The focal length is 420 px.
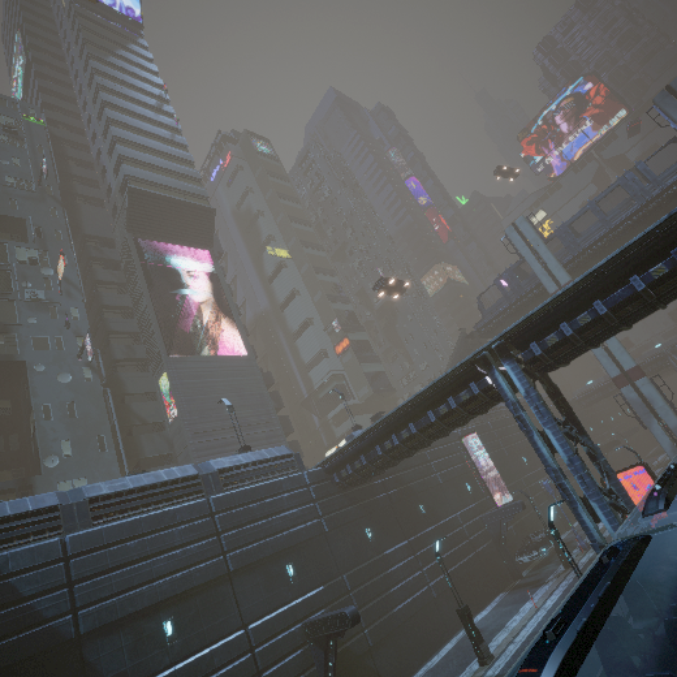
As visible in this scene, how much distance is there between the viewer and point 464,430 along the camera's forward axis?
123 ft

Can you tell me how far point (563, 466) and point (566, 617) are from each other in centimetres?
4661

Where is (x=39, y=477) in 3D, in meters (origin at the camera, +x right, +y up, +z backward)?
(-19.65, -9.23, -27.15)

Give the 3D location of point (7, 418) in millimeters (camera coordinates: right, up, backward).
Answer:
(-25438, -6288, -32077)

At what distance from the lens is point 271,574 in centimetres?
1967

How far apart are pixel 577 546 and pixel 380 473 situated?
55.2ft

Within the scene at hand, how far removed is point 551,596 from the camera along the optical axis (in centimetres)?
2291

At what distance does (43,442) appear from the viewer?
93.6 ft

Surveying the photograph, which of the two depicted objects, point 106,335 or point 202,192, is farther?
point 202,192

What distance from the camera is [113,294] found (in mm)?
41009

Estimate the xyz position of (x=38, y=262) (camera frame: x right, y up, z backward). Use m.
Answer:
(-25.72, 6.36, -36.80)

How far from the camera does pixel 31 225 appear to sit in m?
37.9

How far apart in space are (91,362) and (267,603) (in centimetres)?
2483

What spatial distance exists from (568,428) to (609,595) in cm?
1194

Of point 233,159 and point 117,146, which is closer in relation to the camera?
point 117,146

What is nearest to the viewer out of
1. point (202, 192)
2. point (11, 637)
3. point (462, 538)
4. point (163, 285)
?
point (11, 637)

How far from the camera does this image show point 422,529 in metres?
27.7

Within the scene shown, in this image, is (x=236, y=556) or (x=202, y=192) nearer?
(x=236, y=556)

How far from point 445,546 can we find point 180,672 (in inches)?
718

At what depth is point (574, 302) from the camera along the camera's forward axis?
50.9 ft

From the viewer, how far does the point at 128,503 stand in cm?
1820

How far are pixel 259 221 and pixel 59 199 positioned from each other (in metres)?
37.1

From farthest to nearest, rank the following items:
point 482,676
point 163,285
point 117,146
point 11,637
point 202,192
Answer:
point 163,285 → point 202,192 → point 117,146 → point 482,676 → point 11,637
